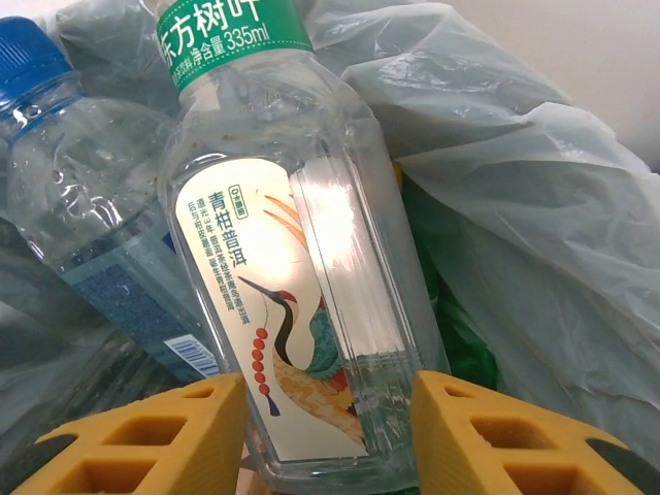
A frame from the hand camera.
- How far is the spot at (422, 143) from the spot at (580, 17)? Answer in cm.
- About 26.9 centimeters
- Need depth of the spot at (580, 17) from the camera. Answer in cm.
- About 30.2 centimeters
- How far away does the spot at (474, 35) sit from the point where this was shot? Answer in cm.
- About 11.9 centimeters
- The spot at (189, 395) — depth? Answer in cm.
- About 7.9 centimeters
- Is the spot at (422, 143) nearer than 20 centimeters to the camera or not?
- Yes
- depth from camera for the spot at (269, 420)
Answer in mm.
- About 105 millimeters
